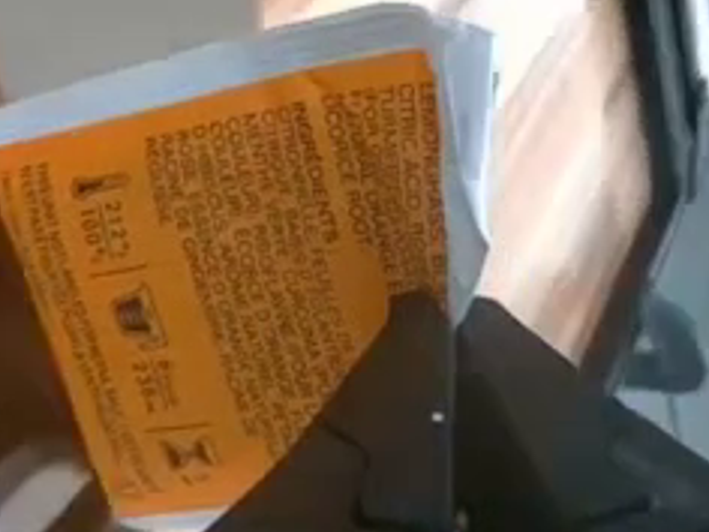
Could you figure out which of the orange sachet at x=241, y=278 and the spot at pixel x=437, y=368 is farther away?
the orange sachet at x=241, y=278
How far is the spot at pixel x=43, y=434 from me, looking through this camera?
18.9cm
Which one is farther, camera-wise: the spot at pixel x=665, y=169 or the spot at pixel x=695, y=458?
the spot at pixel x=665, y=169
Next, the distance between the orange sachet at x=241, y=278 and the spot at pixel x=665, y=169.
55.7cm
What's the spatial distance between the spot at pixel x=446, y=169 and the spot at pixel x=695, y=458?
4.9cm
Which is nearer to us in this shot, the spot at pixel x=383, y=488 or the spot at pixel x=55, y=193?
the spot at pixel x=383, y=488
